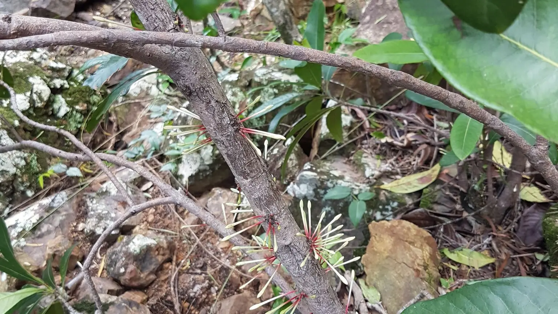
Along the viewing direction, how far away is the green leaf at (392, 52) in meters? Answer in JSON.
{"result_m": 0.541}
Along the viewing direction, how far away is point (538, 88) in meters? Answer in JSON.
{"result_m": 0.224}
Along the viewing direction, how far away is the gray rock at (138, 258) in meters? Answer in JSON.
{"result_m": 0.708}
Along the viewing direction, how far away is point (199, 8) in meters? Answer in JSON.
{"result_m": 0.217}
